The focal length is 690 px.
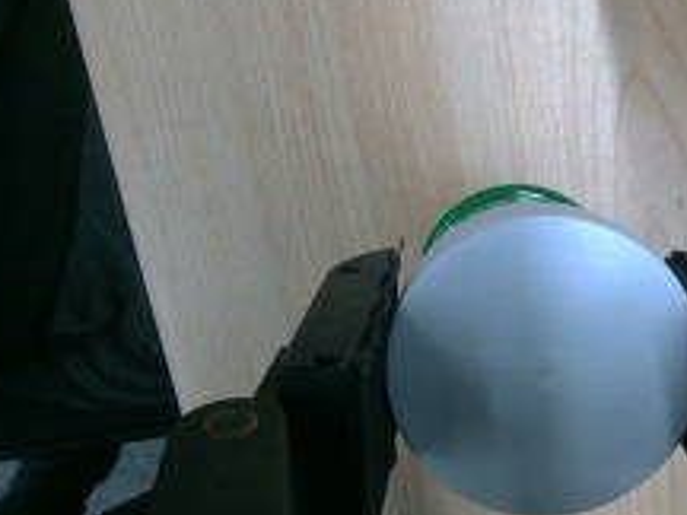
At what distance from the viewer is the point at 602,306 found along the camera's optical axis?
0.078m

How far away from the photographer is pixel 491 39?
169 millimetres

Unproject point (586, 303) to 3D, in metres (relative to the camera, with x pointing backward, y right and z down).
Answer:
(-0.078, 0.029, 0.005)

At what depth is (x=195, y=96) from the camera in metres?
0.185

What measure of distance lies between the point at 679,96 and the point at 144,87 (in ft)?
0.445

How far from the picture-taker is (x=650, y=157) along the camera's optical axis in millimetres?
167

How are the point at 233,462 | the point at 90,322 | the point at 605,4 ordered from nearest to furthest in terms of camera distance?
the point at 233,462 → the point at 605,4 → the point at 90,322

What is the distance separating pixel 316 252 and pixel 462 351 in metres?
0.108

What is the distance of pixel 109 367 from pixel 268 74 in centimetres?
19.1

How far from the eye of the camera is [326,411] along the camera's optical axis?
0.074 meters

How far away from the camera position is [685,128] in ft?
0.538

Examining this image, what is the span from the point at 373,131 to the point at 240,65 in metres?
0.037

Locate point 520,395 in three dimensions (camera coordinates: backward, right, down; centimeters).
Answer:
(-8.0, 2.1, 1.7)

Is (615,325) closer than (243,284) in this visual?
Yes

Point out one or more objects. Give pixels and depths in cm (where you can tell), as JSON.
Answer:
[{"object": "small round container", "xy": [545, 376], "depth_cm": 7.9}, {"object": "green band", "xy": [500, 201]}]

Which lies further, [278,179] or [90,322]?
[90,322]

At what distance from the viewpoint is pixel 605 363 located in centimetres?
7.8

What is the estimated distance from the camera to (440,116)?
175mm
